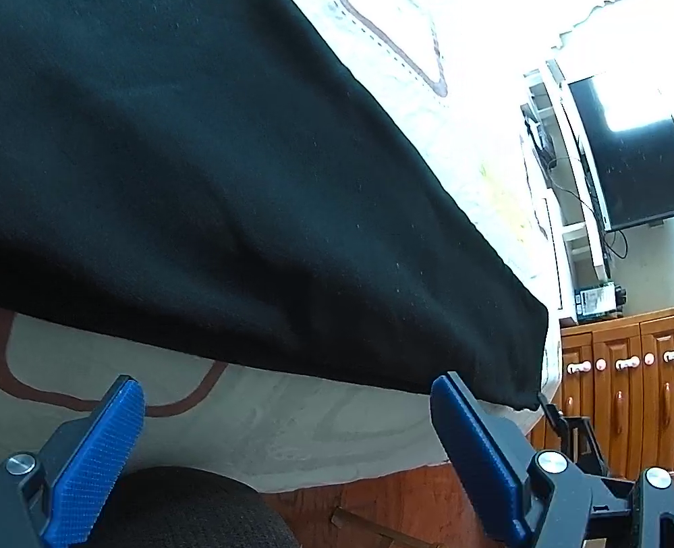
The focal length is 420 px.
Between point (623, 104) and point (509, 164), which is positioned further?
point (623, 104)

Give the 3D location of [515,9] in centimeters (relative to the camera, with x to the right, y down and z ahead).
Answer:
(104.5, -144.7, 182.2)

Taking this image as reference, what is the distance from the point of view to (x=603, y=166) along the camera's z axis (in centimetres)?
155.1

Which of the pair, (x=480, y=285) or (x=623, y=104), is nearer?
(x=480, y=285)

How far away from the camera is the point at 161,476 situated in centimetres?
15.0

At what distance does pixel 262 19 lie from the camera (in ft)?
0.581

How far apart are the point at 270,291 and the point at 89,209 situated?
7.9cm

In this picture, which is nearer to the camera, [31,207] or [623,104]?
[31,207]

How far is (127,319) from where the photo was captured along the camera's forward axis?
115mm

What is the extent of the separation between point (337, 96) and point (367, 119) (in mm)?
26

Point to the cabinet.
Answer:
(653, 392)

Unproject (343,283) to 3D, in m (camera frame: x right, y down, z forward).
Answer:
(0.003, 0.005, 0.198)

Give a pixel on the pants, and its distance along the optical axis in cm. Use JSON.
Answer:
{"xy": [100, 115], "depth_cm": 11.1}

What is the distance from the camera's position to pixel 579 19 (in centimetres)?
194.5

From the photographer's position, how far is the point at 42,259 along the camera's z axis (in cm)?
9.0

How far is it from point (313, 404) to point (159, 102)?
0.167 m

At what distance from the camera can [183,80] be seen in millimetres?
143

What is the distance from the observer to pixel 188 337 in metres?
0.135

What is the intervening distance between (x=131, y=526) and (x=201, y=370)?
70mm
